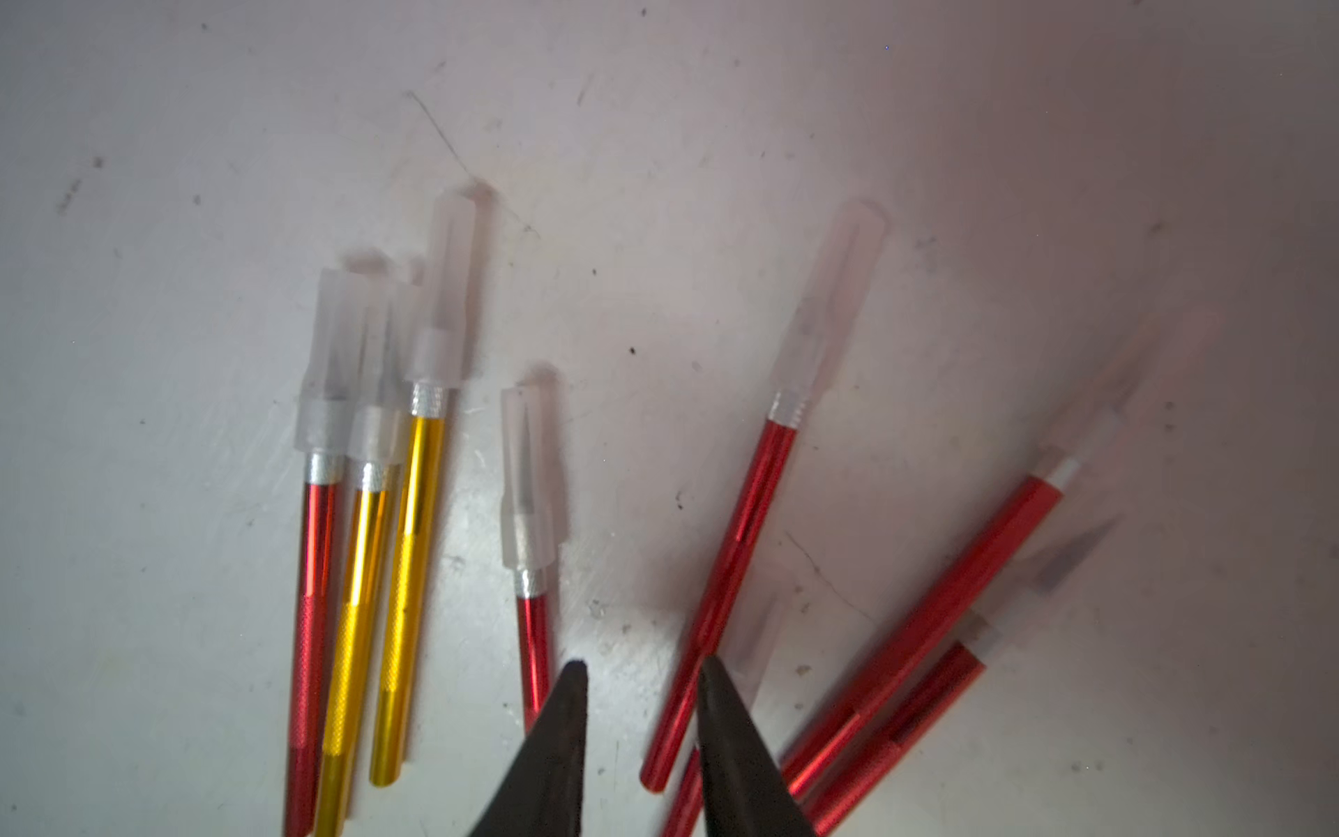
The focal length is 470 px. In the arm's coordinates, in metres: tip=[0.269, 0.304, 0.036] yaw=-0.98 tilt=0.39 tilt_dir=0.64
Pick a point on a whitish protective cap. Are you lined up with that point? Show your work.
Whitish protective cap: pixel (341, 291)
Where the gripper would land: (651, 617)
Error right in the image ≈ -0.077 m
Error up in the image ≈ 0.078 m
Image right, in the arm's axes = (cos(yaw), sin(yaw)) = (cos(-0.98), sin(-0.98)) = (0.557, -0.830)
Image up, in the arm's axes = (-sin(yaw), cos(yaw)) = (0.830, 0.557)
Move = error right × image right + error up × image up = -0.077 × (0.557, -0.830) + 0.078 × (0.830, 0.557) = (0.022, 0.107) m
Goal = tip + move = (0.269, 0.304) + (0.022, 0.107) = (0.291, 0.411) m
Length of the move = √(0.022² + 0.107²) = 0.109 m
Lined up (within 0.02 m)? 0.109 ≥ 0.02, so no
